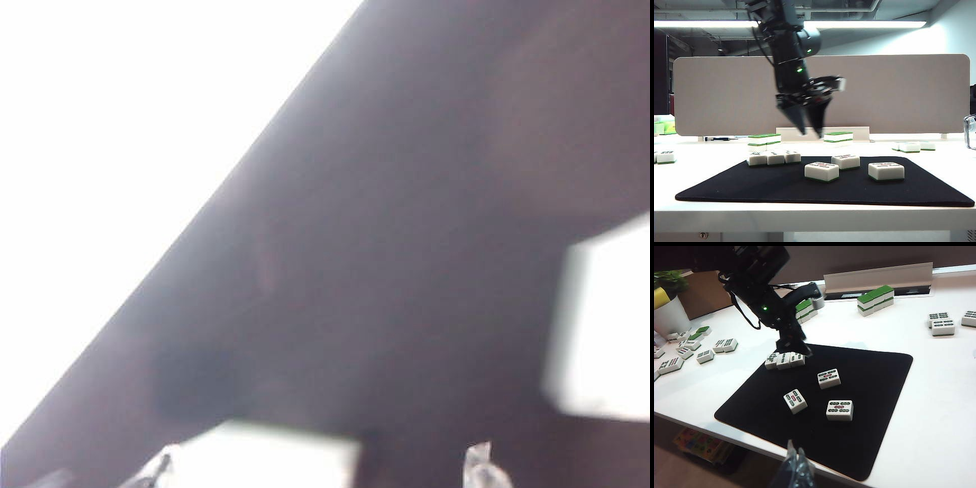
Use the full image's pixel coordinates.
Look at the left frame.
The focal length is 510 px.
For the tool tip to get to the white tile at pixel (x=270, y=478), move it 0.9 in to the left, 2.2 in down and 1.8 in forward.
